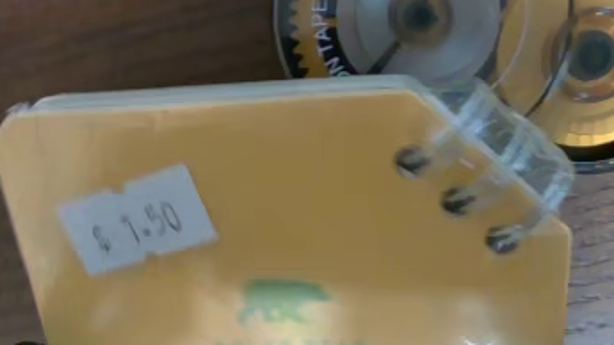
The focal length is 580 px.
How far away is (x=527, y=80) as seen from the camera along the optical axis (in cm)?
9.0

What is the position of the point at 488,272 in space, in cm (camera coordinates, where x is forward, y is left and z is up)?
(8.0, -2.5, -1.4)

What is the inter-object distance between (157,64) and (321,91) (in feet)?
0.136

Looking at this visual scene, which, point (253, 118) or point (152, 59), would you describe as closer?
point (253, 118)

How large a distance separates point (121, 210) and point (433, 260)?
0.044 metres

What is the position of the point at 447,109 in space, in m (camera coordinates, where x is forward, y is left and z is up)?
(0.074, -0.018, 0.008)

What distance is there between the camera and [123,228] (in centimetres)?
8.2

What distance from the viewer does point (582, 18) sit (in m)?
0.088

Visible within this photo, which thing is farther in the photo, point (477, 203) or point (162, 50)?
point (162, 50)

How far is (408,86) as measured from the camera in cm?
7.4

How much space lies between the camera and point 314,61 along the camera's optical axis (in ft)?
0.314

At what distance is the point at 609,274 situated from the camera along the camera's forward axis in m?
0.106

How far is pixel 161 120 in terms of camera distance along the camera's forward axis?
0.077 meters

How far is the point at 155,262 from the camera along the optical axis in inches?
3.27

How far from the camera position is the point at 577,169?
0.097 m

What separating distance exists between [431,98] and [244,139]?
0.025m

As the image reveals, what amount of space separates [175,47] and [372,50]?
3.5cm

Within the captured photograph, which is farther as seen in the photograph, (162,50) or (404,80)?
(162,50)

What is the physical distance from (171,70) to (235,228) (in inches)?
1.46

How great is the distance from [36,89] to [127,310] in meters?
0.045

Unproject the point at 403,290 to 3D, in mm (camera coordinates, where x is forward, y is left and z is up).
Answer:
(82, -14, -17)
